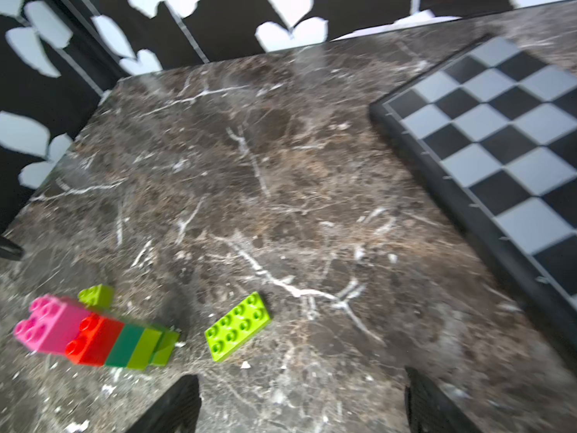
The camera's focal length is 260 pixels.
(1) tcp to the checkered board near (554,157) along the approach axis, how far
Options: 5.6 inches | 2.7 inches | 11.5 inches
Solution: 5.6 inches
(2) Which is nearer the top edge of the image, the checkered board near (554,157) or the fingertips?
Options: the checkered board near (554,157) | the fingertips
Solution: the checkered board near (554,157)
